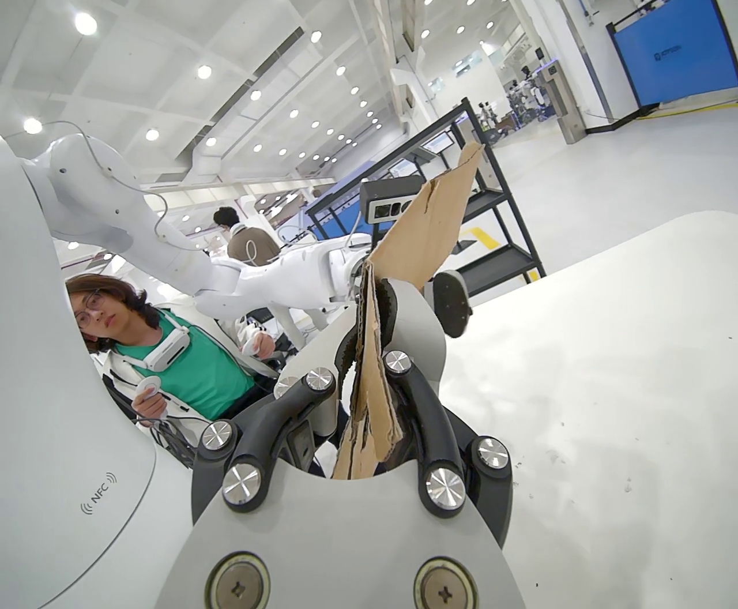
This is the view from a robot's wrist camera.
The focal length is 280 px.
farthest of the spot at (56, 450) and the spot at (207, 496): the spot at (56, 450)
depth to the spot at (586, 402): 28.4 cm
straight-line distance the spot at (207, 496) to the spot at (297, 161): 621.4 cm
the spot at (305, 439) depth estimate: 8.2 cm
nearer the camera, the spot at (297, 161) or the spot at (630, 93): the spot at (630, 93)
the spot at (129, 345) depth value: 81.5 cm
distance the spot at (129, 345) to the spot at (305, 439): 98.4 cm
